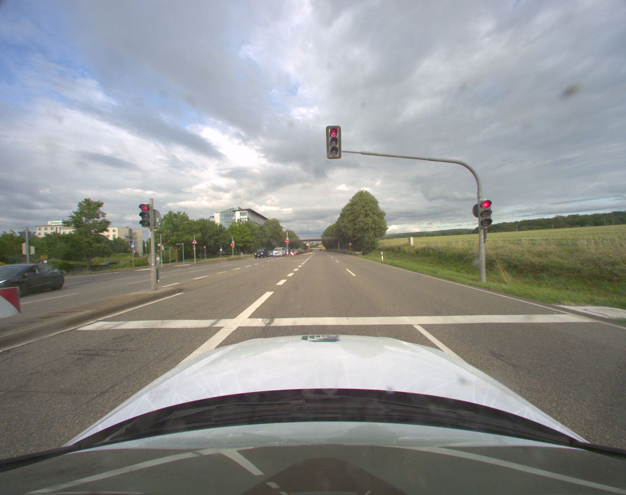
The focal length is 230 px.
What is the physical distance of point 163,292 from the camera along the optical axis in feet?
26.0

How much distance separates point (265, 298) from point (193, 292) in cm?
324

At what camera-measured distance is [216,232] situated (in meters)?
58.8

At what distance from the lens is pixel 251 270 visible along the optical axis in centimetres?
1737

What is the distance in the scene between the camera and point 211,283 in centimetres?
1075

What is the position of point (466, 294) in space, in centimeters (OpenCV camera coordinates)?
(458, 147, 720)

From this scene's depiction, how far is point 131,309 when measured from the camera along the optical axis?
6.15m

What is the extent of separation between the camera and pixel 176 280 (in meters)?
13.3

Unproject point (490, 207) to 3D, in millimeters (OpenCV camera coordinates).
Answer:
(7247, -1578, 9815)

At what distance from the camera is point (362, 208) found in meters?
47.3

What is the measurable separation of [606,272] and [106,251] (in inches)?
2336

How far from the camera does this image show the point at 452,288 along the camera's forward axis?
827 cm

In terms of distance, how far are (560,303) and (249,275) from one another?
1292 cm

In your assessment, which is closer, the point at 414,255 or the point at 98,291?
the point at 98,291

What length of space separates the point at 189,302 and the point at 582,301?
35.8ft

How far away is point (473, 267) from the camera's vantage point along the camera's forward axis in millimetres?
14914

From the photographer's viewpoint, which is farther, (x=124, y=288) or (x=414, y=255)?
(x=414, y=255)

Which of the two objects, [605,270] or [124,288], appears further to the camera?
[124,288]

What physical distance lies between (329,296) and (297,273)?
7.18 metres

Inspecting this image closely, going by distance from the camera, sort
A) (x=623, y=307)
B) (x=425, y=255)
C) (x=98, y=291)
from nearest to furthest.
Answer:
(x=623, y=307) < (x=98, y=291) < (x=425, y=255)

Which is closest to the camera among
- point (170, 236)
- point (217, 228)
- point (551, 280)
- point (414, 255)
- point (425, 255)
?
point (551, 280)

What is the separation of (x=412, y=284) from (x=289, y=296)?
16.8 ft

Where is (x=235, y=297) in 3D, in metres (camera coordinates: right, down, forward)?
(-2.61, 1.61, 7.49)
